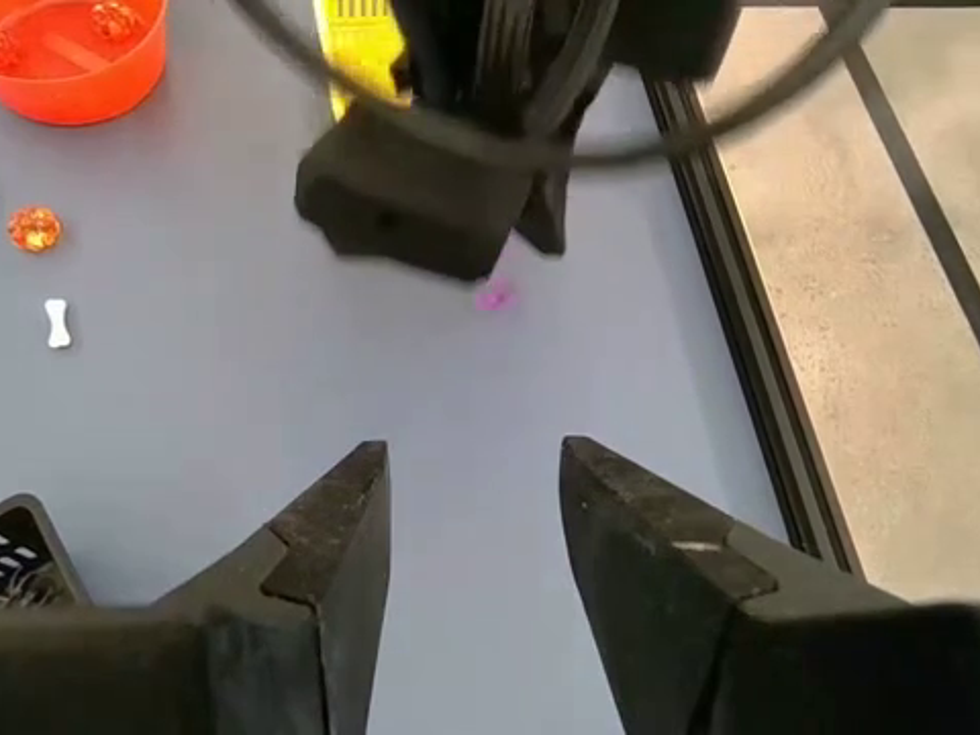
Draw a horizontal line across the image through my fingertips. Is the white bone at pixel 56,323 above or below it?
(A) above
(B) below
A
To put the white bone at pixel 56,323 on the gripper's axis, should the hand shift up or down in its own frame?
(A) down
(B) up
A
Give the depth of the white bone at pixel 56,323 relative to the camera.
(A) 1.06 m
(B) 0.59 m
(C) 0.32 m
C
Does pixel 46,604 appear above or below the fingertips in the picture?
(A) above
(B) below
B
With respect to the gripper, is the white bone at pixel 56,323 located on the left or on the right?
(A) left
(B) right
A
